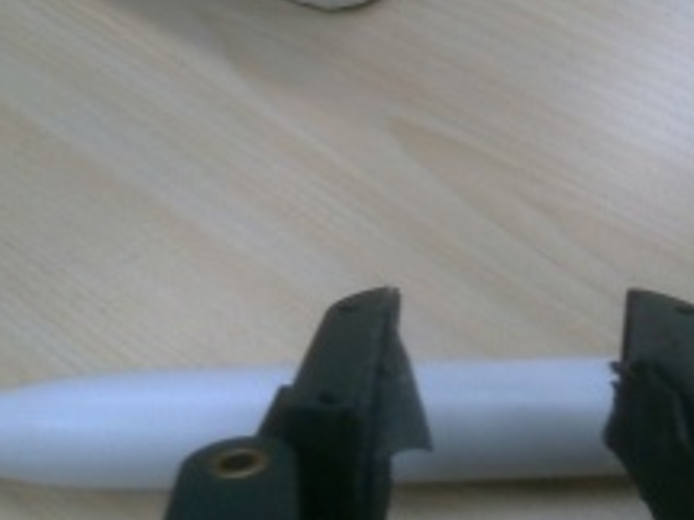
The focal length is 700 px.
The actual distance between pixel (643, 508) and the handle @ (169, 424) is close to 102 mm.
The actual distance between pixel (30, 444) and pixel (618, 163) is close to 170 mm.
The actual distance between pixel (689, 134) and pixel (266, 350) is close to 147 mm.
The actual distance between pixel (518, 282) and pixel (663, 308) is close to 93 mm.
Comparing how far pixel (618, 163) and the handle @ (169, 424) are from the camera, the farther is pixel (618, 163).
